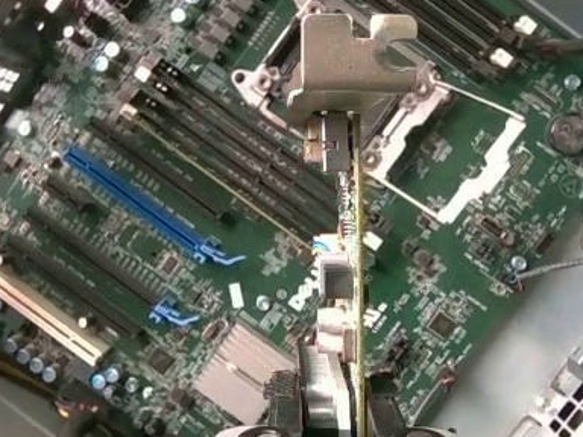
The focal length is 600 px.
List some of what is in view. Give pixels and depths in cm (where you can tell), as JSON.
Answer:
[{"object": "green motherboard", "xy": [161, 132], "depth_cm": 31.0}, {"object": "finned silver heatsink", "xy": [237, 377], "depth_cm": 32.6}, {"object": "gpu", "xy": [348, 284]}]

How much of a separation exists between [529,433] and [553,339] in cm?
5.6

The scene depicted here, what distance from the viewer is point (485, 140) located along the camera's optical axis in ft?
1.06

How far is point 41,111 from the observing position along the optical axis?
0.34 metres

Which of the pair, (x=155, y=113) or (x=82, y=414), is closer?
(x=82, y=414)

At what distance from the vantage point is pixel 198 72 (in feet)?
1.08

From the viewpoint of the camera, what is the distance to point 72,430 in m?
0.28

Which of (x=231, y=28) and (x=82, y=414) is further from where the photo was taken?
(x=231, y=28)

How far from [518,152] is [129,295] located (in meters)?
0.23

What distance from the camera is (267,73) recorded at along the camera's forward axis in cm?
32.3

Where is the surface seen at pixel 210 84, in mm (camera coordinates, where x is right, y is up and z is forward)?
(-45, 74, 329)

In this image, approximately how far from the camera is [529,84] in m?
0.32

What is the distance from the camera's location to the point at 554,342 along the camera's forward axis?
0.34m

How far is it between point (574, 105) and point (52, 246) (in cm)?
30.0

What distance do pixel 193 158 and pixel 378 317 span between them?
13.3 cm

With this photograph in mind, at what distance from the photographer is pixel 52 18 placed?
0.33 meters

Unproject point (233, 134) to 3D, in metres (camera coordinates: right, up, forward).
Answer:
(-0.032, 0.046, 0.326)
